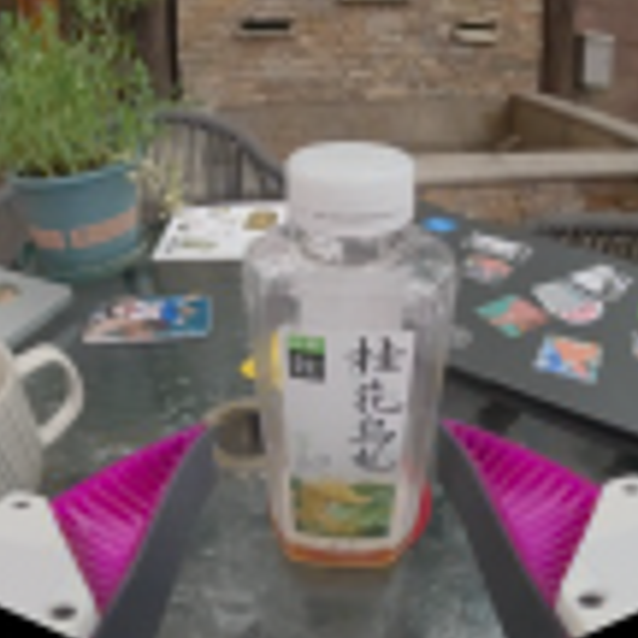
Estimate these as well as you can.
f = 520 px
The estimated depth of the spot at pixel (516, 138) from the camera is 3.33 m.
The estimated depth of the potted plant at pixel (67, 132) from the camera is 0.42 m.
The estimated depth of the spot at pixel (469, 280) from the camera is 0.44 m.
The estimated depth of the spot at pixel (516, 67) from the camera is 3.18 m.
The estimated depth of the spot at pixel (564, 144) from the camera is 2.83 m.
